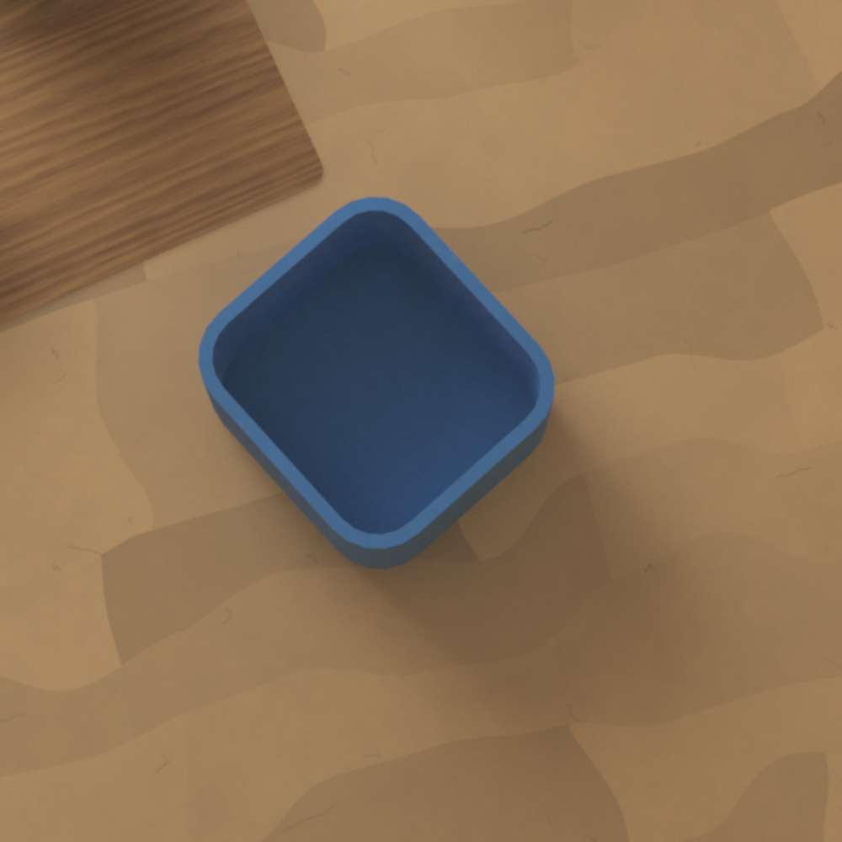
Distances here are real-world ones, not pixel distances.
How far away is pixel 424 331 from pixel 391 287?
0.03 metres

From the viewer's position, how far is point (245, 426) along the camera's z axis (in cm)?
135.2

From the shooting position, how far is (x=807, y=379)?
1429mm

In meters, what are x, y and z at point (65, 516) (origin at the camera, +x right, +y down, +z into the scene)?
(-0.166, 0.045, 1.418)

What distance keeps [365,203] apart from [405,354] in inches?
3.59

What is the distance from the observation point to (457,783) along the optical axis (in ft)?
4.58

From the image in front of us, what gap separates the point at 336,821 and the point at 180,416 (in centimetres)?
20.3

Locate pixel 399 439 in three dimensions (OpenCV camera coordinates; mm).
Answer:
(-10, 8, 1422)

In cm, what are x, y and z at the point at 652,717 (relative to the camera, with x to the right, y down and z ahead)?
(10.7, 13.7, 140.2)

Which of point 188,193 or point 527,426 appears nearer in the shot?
point 527,426

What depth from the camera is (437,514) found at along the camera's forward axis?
1.34 meters

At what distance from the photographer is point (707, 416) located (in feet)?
4.68

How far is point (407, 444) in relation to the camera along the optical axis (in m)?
1.42

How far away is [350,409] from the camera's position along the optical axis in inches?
56.06

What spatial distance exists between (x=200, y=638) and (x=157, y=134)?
243 mm

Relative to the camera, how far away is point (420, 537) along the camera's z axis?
136.3 centimetres

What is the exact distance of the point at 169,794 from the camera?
139.6 centimetres

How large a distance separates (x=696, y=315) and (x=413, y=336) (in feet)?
0.44

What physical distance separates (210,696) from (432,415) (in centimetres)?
16.7
